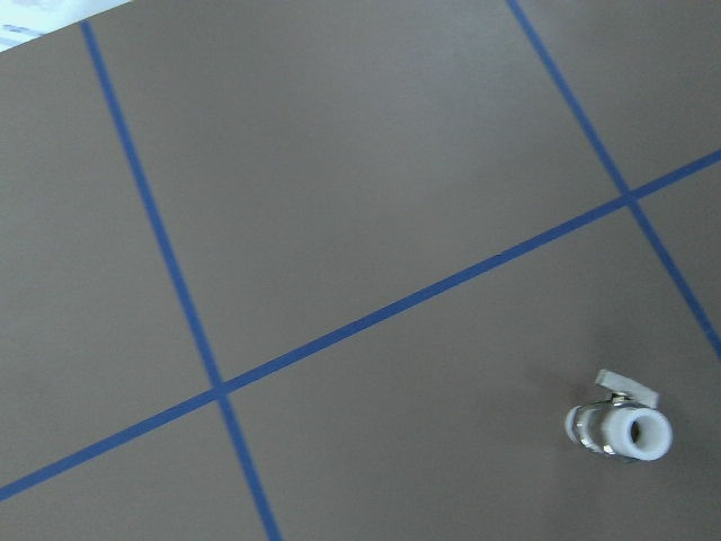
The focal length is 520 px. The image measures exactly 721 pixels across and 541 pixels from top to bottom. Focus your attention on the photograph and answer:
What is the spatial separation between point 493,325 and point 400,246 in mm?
107

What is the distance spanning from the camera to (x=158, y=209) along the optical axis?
0.478 meters

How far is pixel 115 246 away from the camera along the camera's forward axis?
0.471 meters

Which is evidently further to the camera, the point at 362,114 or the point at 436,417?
the point at 362,114

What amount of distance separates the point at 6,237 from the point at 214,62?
25.1cm

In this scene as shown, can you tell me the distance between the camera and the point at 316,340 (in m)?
0.452

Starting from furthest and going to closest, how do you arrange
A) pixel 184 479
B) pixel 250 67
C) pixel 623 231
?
1. pixel 250 67
2. pixel 623 231
3. pixel 184 479

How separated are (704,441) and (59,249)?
0.581m

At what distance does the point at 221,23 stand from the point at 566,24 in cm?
33.9

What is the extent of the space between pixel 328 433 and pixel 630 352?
0.873 ft

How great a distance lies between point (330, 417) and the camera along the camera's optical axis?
1.440 ft

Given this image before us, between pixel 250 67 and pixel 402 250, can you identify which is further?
pixel 250 67

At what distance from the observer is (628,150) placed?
0.484 m

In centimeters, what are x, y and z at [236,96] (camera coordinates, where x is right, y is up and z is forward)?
(-11.9, 16.8, 50.0)

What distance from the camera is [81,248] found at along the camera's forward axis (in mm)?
471

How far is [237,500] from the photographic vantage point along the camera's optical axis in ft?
1.398

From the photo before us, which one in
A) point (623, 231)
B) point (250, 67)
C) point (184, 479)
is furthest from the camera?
point (250, 67)

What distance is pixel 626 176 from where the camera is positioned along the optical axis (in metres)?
0.479

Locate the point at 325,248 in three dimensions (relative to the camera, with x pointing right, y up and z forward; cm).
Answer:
(-3.2, 2.2, 46.8)

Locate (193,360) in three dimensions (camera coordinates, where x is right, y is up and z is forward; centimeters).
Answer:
(-14.4, -7.5, 45.0)

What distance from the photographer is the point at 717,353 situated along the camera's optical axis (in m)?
0.446

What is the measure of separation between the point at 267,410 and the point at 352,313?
108mm

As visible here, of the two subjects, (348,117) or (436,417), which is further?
(348,117)
